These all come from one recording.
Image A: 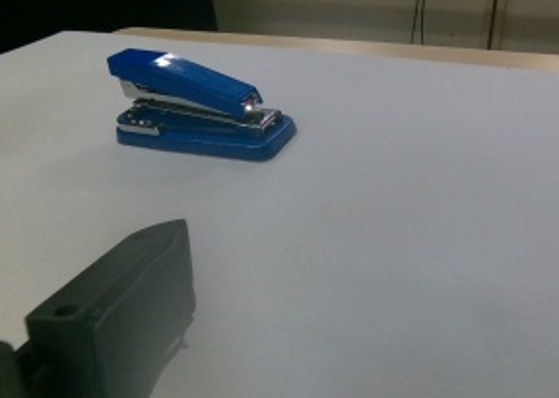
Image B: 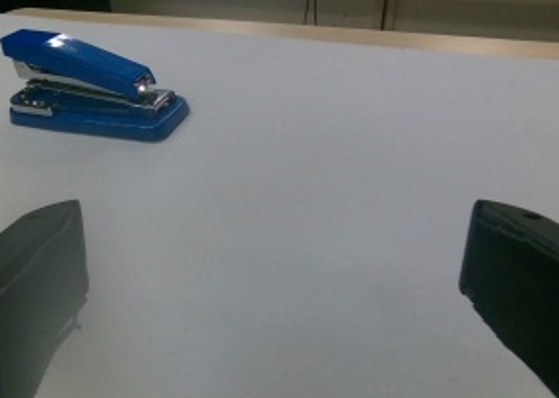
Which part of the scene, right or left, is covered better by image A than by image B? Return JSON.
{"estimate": "left"}
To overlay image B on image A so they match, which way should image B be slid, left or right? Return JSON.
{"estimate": "right"}
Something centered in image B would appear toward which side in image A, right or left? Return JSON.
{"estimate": "right"}
